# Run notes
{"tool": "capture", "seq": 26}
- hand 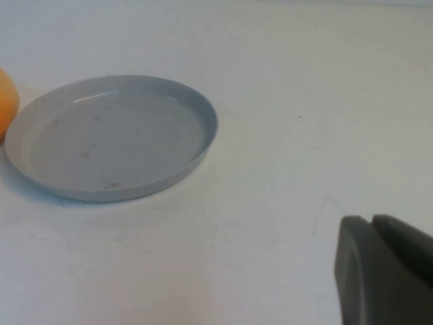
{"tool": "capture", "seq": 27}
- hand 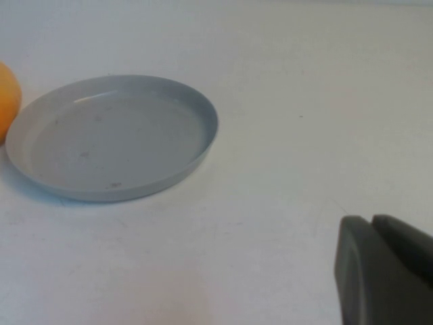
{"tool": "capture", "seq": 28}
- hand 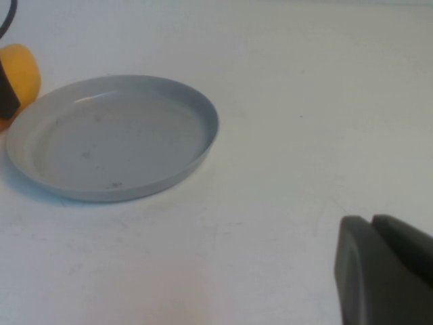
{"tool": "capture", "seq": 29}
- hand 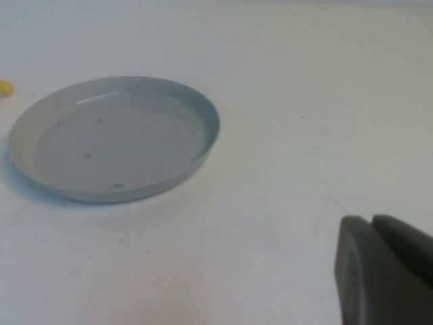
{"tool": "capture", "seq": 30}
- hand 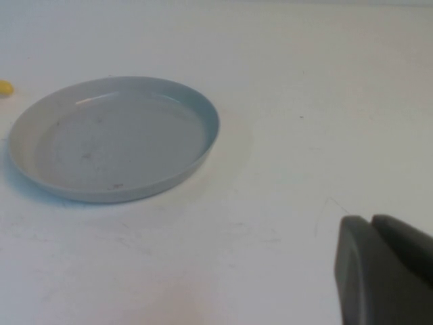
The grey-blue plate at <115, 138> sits 15.3 inches from the camera.
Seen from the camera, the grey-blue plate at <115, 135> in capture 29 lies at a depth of 15.4 inches.
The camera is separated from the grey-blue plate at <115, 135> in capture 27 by 15.3 inches.
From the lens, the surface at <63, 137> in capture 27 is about 15.1 inches away.
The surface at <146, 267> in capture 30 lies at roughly 11.2 inches from the camera.
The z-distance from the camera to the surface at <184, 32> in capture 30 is 23.0 inches.
